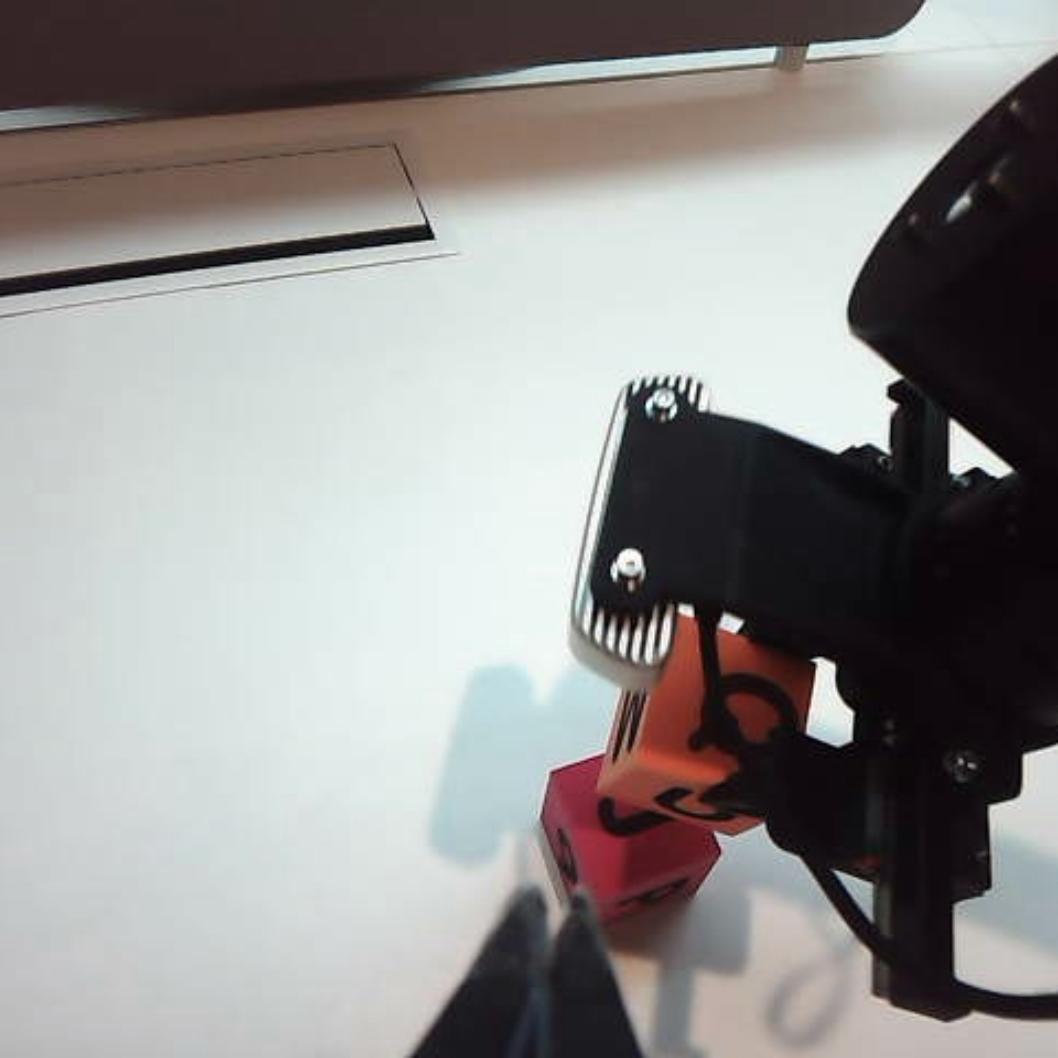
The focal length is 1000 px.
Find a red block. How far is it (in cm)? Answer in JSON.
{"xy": [635, 860], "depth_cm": 37.2}
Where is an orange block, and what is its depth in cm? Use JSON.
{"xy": [668, 710], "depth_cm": 30.0}
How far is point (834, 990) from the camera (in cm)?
40.3
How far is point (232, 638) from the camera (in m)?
0.452
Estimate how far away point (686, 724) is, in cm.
29.8
